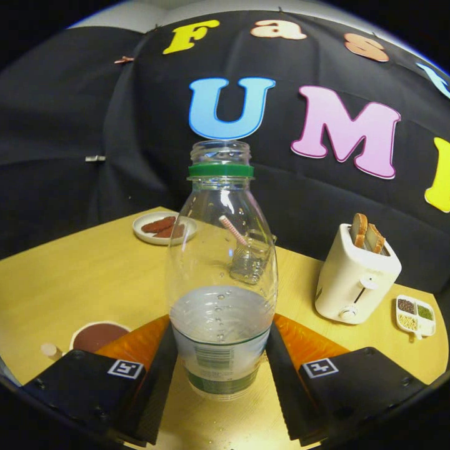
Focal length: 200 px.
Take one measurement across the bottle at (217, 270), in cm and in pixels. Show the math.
Real size ≈ 5.5 cm
Opposite edges: (166, 270), (276, 270)
Size in pixels = 276 - 166 = 110 px
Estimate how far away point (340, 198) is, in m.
0.541
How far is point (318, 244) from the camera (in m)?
0.620
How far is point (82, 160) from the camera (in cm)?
70.5
